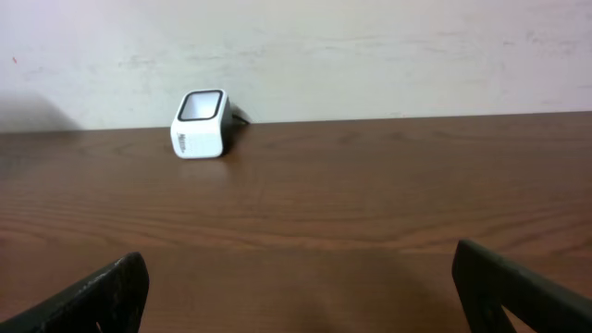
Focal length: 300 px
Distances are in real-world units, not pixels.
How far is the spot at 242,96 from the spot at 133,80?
Close to 23.4cm.

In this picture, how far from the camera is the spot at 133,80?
Roughly 62.3cm.

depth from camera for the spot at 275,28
Maybe 53.9cm.

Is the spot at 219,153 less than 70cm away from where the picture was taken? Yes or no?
Yes

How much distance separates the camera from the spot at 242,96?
It's about 61.3cm away.

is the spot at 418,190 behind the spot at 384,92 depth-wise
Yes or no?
No

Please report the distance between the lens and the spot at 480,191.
Roughly 37.6cm.

